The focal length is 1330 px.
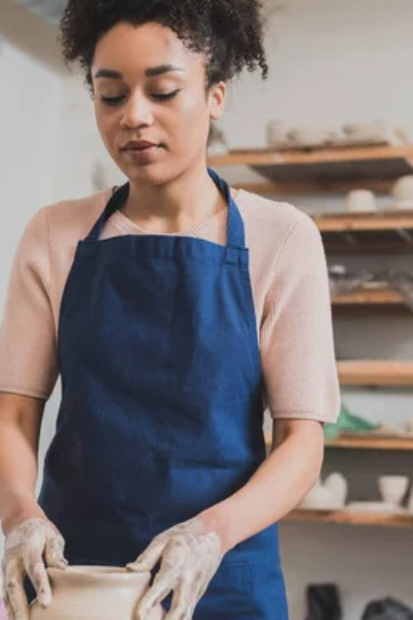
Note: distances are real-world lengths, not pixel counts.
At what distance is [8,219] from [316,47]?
1.34 meters

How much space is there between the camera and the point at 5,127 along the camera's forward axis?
4.99 meters

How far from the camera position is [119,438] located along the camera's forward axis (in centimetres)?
180

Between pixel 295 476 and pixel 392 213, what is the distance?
2.85m

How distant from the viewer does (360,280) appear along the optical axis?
4531 millimetres

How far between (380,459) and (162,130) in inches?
130

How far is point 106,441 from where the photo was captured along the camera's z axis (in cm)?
181

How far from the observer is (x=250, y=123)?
5.21 meters

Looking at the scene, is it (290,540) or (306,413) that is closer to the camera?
(306,413)

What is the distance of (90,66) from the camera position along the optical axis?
6.20 ft

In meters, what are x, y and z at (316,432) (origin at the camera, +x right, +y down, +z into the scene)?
(0.15, 0.17, 1.80)

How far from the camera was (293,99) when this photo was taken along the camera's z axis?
5134mm

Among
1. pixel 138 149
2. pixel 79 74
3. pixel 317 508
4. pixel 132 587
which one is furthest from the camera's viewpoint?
pixel 79 74

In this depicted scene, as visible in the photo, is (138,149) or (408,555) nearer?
(138,149)

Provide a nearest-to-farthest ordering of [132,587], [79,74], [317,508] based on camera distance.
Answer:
1. [132,587]
2. [317,508]
3. [79,74]

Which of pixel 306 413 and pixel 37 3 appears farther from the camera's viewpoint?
pixel 37 3

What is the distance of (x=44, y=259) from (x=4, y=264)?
3129 mm

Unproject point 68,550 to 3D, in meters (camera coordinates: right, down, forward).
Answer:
(-0.19, 0.33, 1.83)

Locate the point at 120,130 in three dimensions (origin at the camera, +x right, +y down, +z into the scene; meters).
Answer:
(-0.11, -0.24, 1.75)

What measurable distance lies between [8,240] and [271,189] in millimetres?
1015

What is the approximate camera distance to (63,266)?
191 centimetres

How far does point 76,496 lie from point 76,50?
63 centimetres

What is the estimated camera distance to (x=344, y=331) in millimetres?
4952
